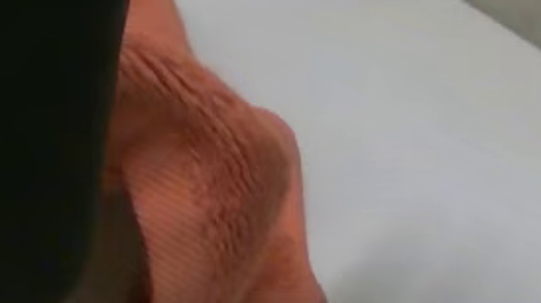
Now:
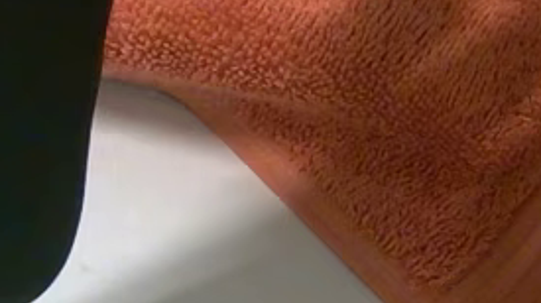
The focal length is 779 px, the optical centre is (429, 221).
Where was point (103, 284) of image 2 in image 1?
out of view
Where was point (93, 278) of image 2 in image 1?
out of view
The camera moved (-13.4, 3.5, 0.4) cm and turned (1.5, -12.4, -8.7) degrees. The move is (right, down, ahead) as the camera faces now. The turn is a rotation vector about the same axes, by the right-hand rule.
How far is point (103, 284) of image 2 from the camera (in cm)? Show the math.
Same point in image 1: out of view, so can't triangulate
Depth ≈ 16.0 cm
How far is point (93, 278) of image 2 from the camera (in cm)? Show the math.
Same point in image 1: out of view, so can't triangulate
Depth ≈ 16.0 cm
